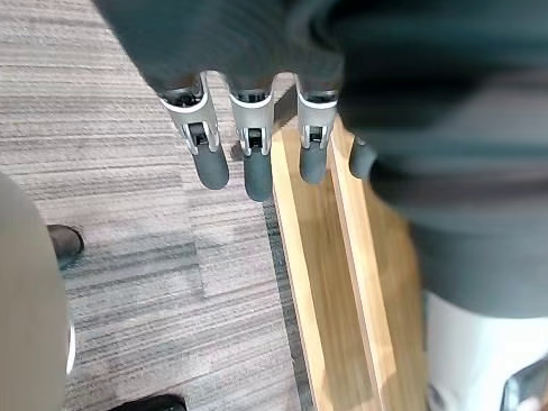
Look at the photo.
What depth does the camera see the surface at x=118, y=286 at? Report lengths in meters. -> Approx. 0.514 meters
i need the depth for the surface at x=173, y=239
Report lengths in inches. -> Approx. 22.0 inches
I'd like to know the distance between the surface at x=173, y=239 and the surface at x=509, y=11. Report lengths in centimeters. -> Approx. 55.8 centimeters
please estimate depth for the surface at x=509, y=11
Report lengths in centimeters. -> Approx. 4.3 centimeters
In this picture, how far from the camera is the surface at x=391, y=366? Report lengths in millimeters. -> Approx. 370 millimeters
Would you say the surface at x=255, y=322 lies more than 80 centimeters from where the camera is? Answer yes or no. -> No
